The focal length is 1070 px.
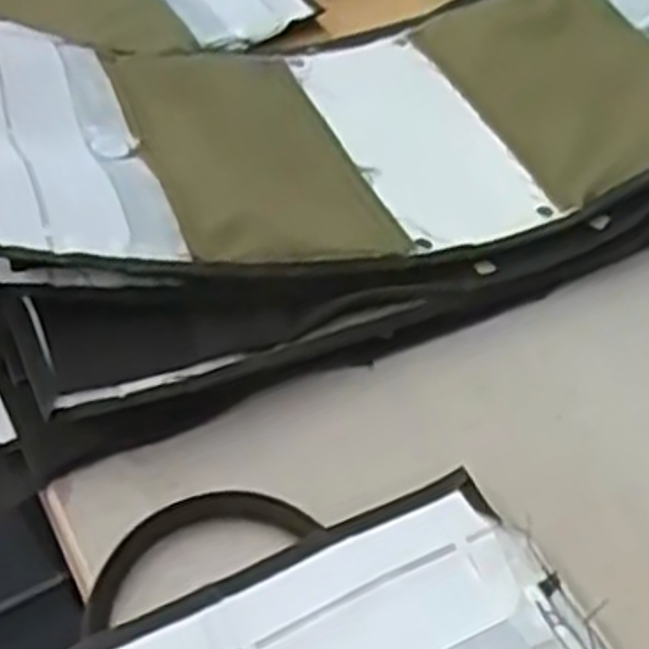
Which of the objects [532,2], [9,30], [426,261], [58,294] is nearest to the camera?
[58,294]

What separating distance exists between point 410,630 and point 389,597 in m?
0.016

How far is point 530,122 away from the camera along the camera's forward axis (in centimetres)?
64.3

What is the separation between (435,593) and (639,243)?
10.01 inches

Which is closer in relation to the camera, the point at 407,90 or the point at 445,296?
the point at 445,296

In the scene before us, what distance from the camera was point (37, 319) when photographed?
497mm

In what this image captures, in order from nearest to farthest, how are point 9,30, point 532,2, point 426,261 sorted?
point 426,261, point 9,30, point 532,2

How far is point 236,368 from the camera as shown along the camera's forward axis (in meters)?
0.509

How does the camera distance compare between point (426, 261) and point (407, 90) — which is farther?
point (407, 90)

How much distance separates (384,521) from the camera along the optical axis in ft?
1.515

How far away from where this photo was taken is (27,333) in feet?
1.640

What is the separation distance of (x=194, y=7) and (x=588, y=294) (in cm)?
44.1

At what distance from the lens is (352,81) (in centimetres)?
69.0

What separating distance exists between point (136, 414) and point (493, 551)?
0.174 m

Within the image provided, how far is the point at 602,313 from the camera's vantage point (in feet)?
1.859

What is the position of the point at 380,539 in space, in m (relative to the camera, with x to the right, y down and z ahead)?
(0.024, 0.091, 0.455)

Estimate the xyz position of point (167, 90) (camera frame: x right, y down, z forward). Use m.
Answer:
(-0.091, -0.136, 0.628)

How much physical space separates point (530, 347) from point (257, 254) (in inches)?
5.91

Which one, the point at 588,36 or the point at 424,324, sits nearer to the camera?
the point at 424,324

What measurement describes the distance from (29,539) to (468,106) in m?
1.076

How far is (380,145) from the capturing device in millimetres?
629

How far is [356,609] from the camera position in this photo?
432 mm

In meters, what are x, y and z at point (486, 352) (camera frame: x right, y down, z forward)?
(0.085, 0.015, 0.555)
